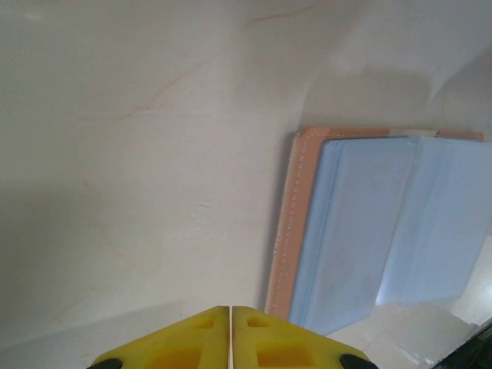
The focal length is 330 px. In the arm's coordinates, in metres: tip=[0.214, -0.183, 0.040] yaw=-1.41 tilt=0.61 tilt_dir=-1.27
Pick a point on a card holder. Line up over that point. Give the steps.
Card holder: at (360, 226)
Going straight down, the gripper lands at: (187, 279)
Offset right in the image ≈ 0.079 m
Offset up in the image ≈ 0.002 m
Image right, in the arm's axes = (cos(yaw), sin(yaw)) = (cos(-1.41), sin(-1.41)) = (0.160, -0.987)
Image up, in the arm's axes = (-sin(yaw), cos(yaw)) = (0.987, 0.160)
Move = offset right · image right + offset up · image up = 0.079 · (0.160, -0.987) + 0.002 · (0.987, 0.160) = (0.015, -0.078) m
Goal = tip + move = (0.214, -0.183) + (0.015, -0.078) = (0.229, -0.261) m
Distance to move = √(0.015² + (-0.078)²) = 0.079 m
Already lined up (within 0.02 m)? 0.079 ≥ 0.02, so no
